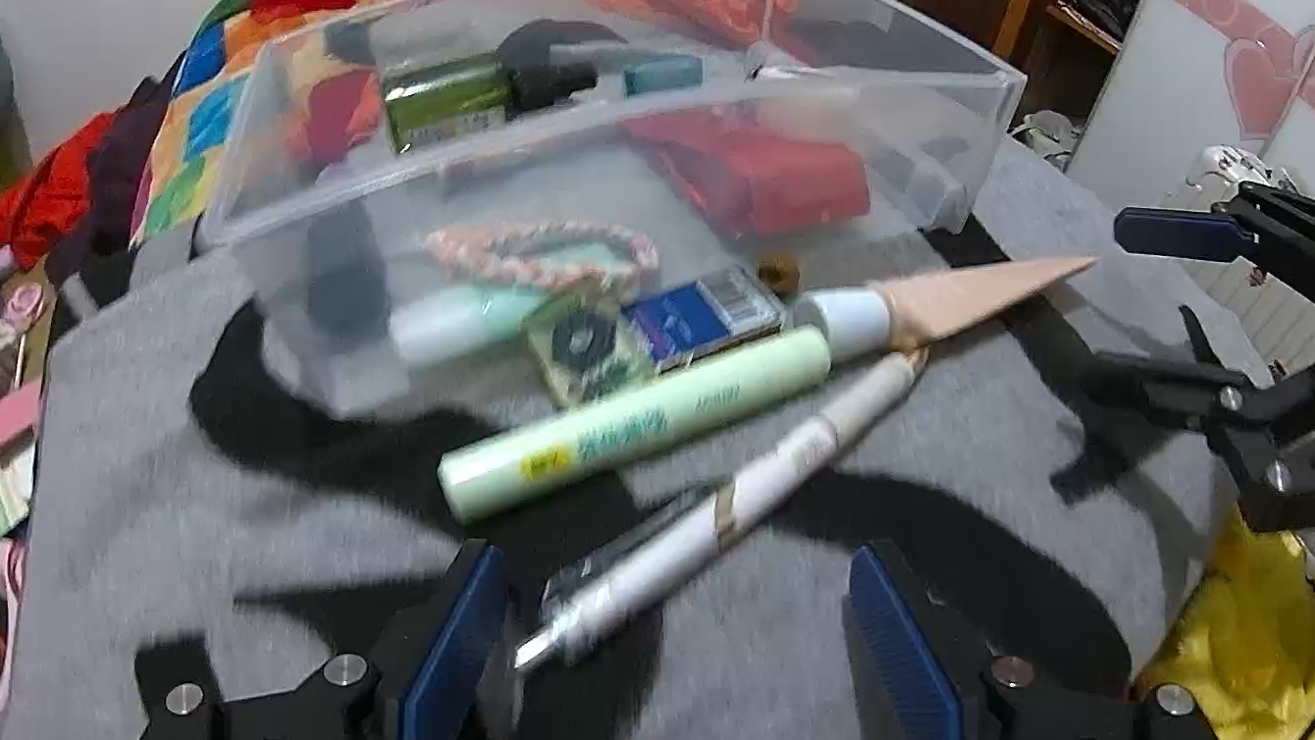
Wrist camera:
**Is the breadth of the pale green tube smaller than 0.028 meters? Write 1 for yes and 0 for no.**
1

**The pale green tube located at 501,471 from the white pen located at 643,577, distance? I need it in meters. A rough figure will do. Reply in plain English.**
That's roughly 0.04 meters.

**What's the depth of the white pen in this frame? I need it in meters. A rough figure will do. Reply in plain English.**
Approximately 0.12 meters.

